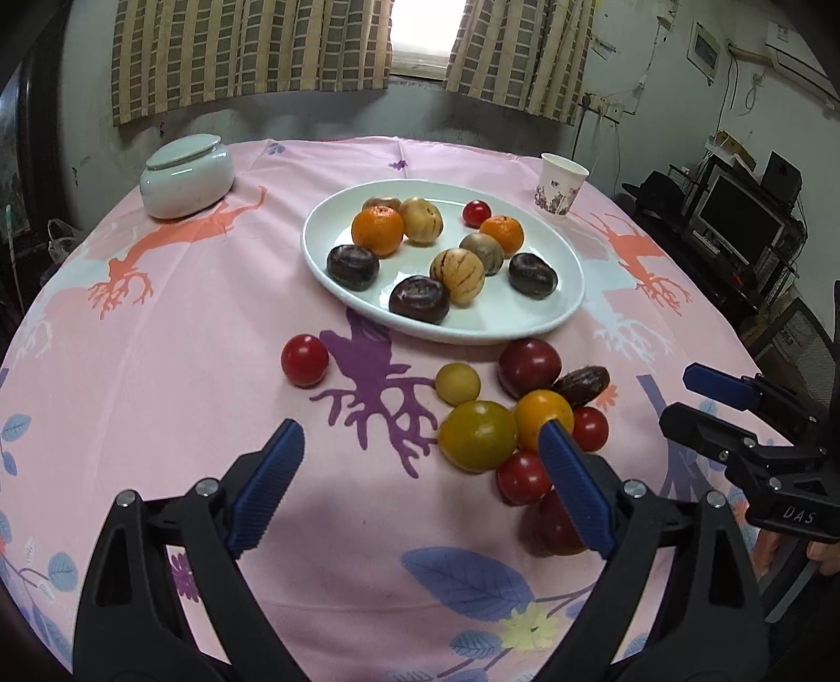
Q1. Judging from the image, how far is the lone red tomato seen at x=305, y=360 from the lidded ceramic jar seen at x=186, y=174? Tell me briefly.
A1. Roughly 304 mm.

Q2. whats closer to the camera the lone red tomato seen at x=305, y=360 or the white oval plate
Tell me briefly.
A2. The lone red tomato is the nearer one.

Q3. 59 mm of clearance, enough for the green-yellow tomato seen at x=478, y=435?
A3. yes

